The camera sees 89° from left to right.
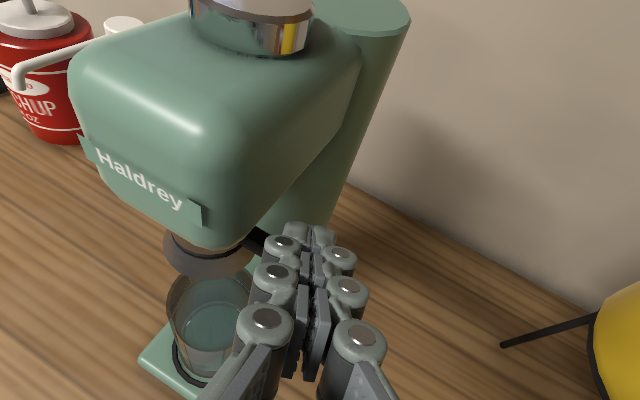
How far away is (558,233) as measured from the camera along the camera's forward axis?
51.7 centimetres

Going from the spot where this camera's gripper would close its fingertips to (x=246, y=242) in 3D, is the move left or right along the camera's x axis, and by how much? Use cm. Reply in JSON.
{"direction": "left", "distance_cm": 3.7}

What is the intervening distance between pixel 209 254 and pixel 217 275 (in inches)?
0.74

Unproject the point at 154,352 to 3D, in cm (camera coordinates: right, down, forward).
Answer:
(-18.7, 17.3, 37.2)

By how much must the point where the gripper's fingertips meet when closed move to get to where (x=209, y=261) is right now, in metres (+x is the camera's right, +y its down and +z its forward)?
(-0.061, 0.010, 0.052)

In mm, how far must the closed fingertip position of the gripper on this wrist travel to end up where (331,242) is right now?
14

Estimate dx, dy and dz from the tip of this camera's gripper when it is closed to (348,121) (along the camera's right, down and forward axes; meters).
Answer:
(0.025, -0.079, 0.072)

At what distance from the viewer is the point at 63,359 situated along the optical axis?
14.41 inches

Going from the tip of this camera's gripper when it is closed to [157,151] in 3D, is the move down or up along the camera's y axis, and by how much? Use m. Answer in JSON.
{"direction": "up", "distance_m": 0.044}

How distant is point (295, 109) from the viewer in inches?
5.26

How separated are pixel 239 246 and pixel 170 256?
43 mm

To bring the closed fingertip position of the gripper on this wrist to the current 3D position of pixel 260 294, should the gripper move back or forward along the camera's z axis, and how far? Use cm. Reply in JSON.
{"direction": "back", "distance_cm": 4.3}

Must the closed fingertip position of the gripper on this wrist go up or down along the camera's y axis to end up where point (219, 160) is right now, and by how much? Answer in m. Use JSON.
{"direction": "up", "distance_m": 0.040}

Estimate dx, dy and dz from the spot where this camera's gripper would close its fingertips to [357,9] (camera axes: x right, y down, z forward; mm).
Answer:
(28, -138, 44)

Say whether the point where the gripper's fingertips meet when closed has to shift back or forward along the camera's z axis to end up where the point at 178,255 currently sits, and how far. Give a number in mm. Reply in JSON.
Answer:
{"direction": "forward", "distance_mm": 53}

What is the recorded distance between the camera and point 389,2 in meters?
0.213

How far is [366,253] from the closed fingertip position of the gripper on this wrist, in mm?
416

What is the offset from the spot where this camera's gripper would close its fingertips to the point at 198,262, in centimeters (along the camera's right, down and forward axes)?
(-6.7, 1.1, 5.2)

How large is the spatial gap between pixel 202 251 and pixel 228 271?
0.025 m

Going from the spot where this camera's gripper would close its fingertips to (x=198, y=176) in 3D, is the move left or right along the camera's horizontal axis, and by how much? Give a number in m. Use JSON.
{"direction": "left", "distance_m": 0.035}
